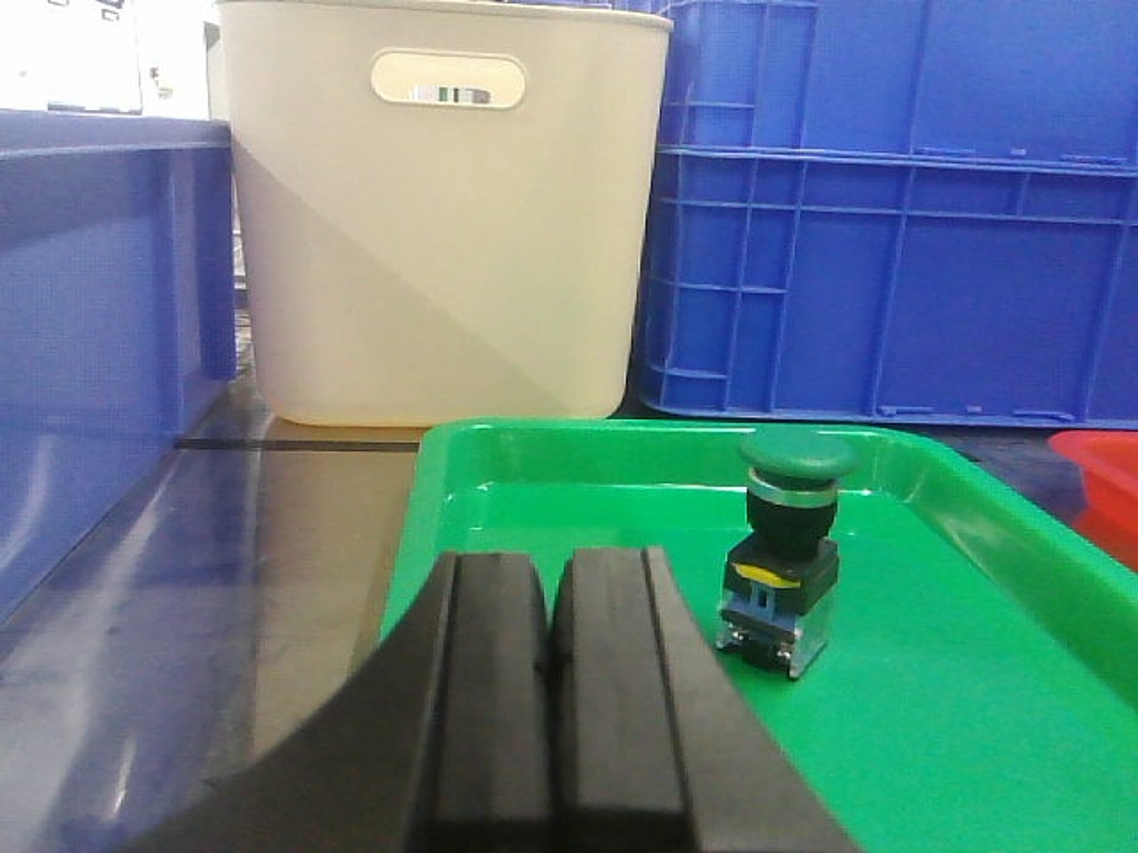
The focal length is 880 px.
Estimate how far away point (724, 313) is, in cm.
53.5
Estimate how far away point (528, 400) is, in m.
0.514
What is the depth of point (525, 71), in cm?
45.2
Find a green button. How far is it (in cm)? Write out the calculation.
Location: (795, 452)
Endpoints: (742, 444), (857, 460)
Size in pixels = sqrt((857 - 742)^2 + (460 - 444)^2) = 116 px
Real size ≈ 3.6 cm
Distance = focal length * real size / size in pixels = 880 * 3.6 / 116 = 27.3 cm
